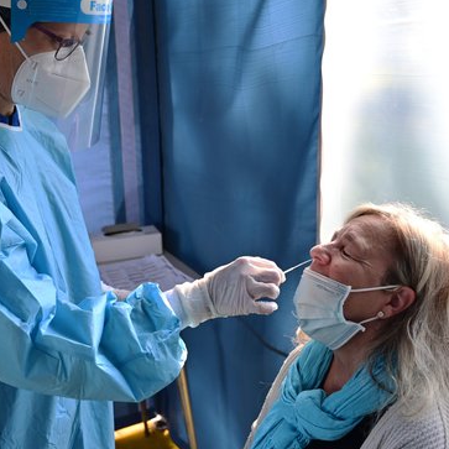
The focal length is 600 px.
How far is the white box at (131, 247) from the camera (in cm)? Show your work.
Opposite edges: (93, 249), (162, 238)
Physical span ≈ 29.4 cm
Span in pixels = √((162 − 93)² + (249 − 238)²) = 70 px
Distance from the camera = focal length × physical span / span in pixels = 600 × 29.4 / 70 = 252.0 cm
